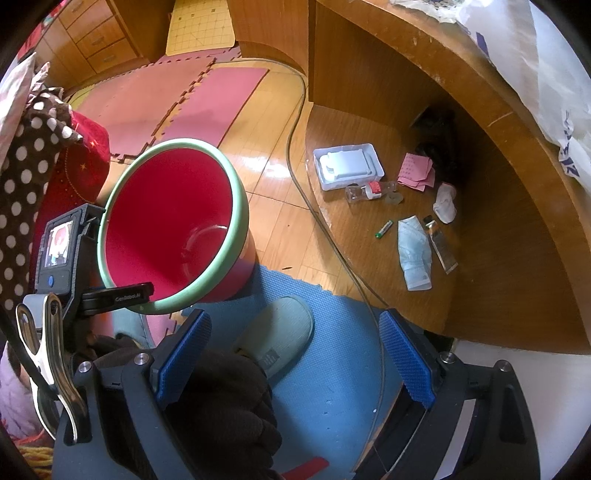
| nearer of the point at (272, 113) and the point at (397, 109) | the point at (397, 109) |
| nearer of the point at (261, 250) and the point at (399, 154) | the point at (399, 154) |
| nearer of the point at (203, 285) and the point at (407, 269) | the point at (203, 285) |
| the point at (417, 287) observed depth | 335 mm |
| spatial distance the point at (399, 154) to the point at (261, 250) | 371 mm |
